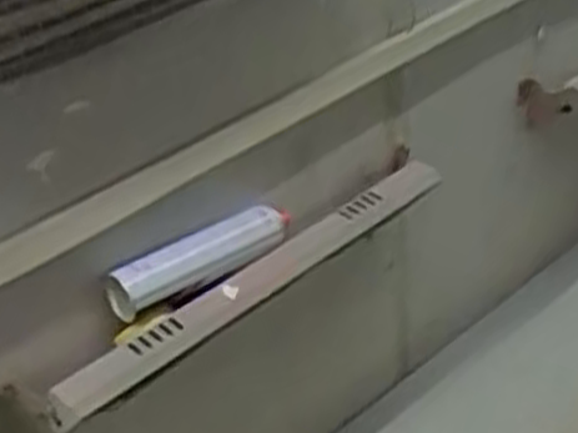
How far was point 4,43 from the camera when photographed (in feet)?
3.217

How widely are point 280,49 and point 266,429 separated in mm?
712

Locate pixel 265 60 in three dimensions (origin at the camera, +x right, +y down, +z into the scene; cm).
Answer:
(-2.6, -17.7, 113.5)

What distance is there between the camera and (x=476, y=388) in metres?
1.767

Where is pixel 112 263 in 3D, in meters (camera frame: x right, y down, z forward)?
(-0.215, 0.059, 1.233)

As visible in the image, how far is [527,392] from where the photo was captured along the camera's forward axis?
173.0 cm

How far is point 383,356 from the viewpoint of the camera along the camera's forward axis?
1696 millimetres

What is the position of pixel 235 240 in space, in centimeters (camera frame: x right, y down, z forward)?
(-6.9, 3.1, 129.2)

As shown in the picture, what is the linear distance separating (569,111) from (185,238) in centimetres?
76.1

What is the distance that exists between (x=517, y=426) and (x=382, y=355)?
273 mm

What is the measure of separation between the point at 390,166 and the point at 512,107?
0.917 feet

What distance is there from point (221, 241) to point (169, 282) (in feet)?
0.302

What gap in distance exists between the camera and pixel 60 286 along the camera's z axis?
1.235m

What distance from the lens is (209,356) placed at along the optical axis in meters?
1.537

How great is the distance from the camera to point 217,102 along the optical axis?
1149 millimetres

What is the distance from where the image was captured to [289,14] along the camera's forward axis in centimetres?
111.4

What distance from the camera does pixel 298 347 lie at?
5.180 feet
